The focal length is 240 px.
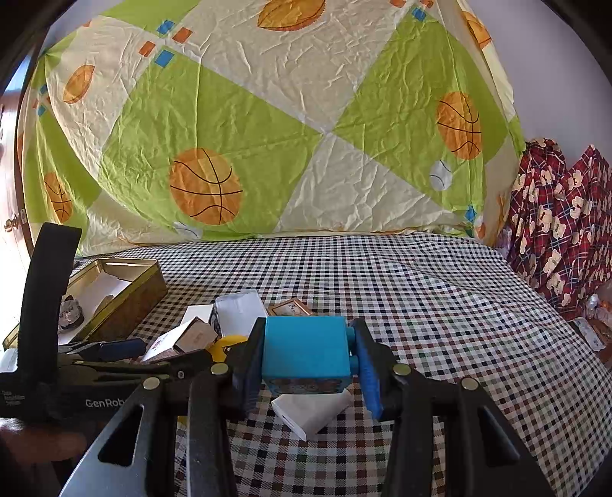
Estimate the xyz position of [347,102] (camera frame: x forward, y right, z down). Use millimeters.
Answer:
(356, 70, -296)

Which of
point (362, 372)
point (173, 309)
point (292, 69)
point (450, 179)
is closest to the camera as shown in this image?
point (362, 372)

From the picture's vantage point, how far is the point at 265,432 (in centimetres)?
13.8

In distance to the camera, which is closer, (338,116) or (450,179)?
(338,116)

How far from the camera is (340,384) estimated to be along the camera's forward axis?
0.308ft

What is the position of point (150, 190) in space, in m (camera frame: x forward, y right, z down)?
(0.395, -0.334, -0.154)

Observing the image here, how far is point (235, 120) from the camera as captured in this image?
35.7cm

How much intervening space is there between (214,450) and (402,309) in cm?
26.5

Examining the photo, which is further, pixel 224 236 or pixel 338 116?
pixel 224 236

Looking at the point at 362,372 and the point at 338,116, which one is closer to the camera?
the point at 362,372

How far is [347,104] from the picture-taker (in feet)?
1.175

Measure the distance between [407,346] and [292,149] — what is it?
14.33 inches

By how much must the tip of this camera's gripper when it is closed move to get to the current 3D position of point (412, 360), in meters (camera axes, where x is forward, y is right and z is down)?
(0.066, 0.098, 0.056)

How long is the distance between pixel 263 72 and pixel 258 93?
4.5 cm

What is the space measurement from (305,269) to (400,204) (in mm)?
245

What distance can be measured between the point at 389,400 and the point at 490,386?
18.0 cm

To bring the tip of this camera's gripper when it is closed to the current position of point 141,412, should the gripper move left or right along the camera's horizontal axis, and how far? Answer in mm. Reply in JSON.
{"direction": "left", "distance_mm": 54}

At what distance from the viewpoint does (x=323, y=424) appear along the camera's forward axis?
0.447 ft

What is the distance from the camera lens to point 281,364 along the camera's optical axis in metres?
0.092

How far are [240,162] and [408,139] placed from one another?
32.7 centimetres

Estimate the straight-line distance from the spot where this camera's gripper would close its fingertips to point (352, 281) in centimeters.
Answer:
21.1

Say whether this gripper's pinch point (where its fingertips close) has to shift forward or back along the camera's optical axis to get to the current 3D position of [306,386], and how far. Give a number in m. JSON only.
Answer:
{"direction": "back", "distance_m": 0.035}

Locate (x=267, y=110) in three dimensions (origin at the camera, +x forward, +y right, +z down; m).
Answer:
(0.355, -0.075, -0.275)

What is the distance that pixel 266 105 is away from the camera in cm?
35.0

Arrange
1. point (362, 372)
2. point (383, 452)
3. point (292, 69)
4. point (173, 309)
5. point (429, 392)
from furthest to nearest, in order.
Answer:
point (292, 69) → point (173, 309) → point (383, 452) → point (362, 372) → point (429, 392)

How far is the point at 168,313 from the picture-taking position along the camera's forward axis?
267mm

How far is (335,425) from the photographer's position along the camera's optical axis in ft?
0.472
